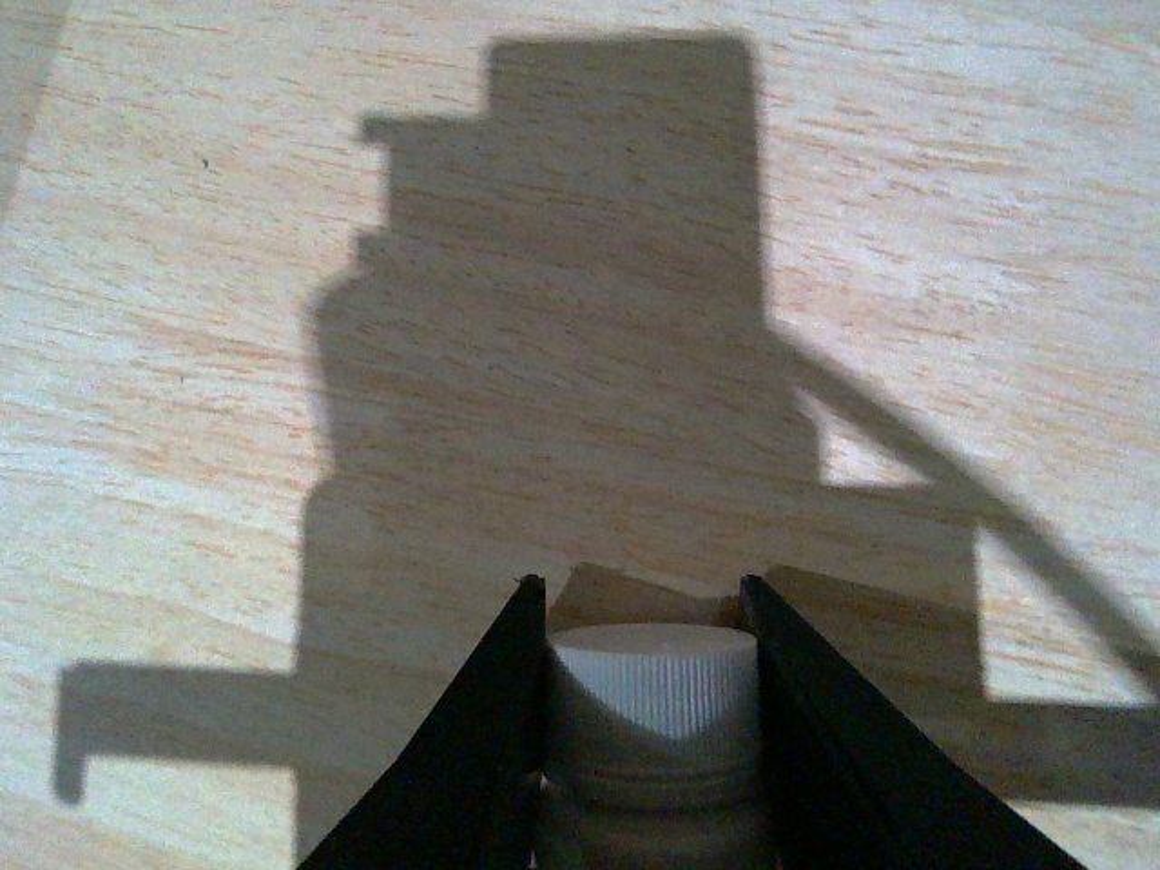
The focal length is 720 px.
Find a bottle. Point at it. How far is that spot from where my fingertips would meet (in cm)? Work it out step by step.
Where the fingertips would meet: pixel (637, 605), depth ≈ 10.0 cm
Bottle: pixel (655, 725), depth ≈ 8.1 cm
Ahead = object depth − fingertip depth = 8.1 − 10.0 = -1.9 cm
Right of the fingertips ≈ 0.1 cm
Down from the fingertips ≈ 0.9 cm
Straight-line distance = √(ahead² + right² + down²) = √((-1.9)² + 0.1² + 0.9²) = 2.1 cm
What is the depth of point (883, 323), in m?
0.107
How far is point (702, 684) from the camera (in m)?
0.083
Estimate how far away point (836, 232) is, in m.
0.110
